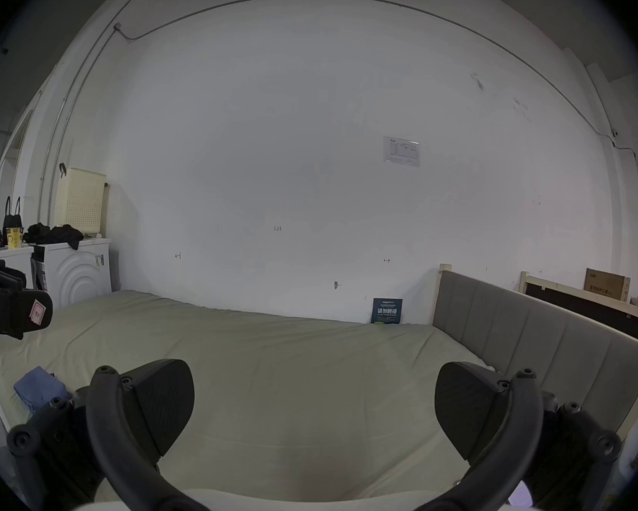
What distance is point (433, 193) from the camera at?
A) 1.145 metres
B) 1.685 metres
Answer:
A) 1.145 metres
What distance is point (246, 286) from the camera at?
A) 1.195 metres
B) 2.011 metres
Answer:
A) 1.195 metres
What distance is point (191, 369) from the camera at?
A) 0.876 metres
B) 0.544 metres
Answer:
B) 0.544 metres
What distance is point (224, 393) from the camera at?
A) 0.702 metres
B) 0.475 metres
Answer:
B) 0.475 metres
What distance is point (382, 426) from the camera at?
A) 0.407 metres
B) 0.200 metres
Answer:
A) 0.407 metres
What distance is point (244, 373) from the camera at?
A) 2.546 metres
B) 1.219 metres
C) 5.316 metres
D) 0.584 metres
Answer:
D) 0.584 metres
